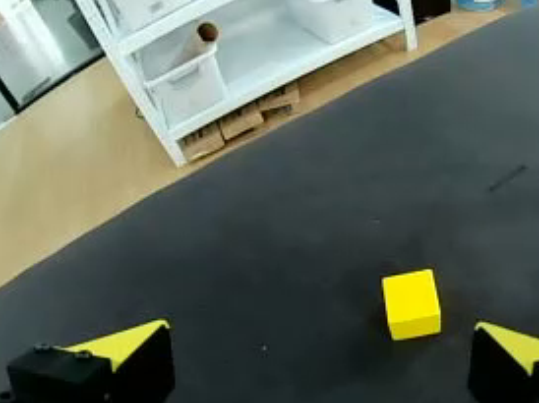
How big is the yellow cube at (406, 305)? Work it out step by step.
True span ~ 3.0 cm
Edges: (385, 309), (438, 300)
Span in the image = sqrt((438 - 385)**2 + (309 - 300)**2) = 54 px
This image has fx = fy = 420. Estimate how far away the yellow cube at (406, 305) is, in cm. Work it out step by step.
Distance = focal length * true span / span in the image = 420 * 3.0 / 54 = 23.3 cm
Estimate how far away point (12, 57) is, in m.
2.247
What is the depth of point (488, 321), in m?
0.228
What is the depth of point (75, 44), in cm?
245.3
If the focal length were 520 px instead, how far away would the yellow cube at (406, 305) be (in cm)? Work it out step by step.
Distance = focal length * true span / span in the image = 520 * 3.0 / 54 = 28.9 cm
